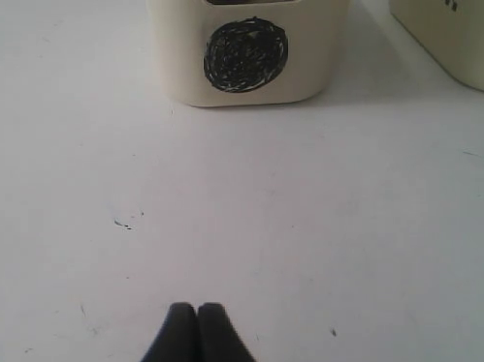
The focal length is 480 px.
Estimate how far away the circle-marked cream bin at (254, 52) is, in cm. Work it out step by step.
Real size ≈ 15.1 cm
Edge pixels: (157, 53), (336, 53)
Size in the image = 336 - 157 = 179 px
Depth = focal length * real size / size in the image = 480 * 15.1 / 179 = 40.5 cm
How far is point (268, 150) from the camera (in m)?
0.380
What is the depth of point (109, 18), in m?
0.586
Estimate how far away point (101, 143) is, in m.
0.397
